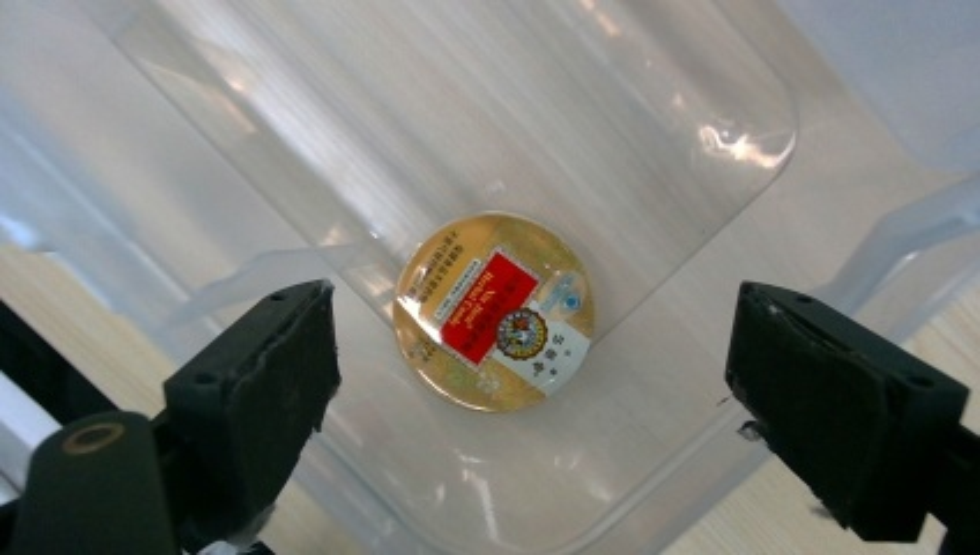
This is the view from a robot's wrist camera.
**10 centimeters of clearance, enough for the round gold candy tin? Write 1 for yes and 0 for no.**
1

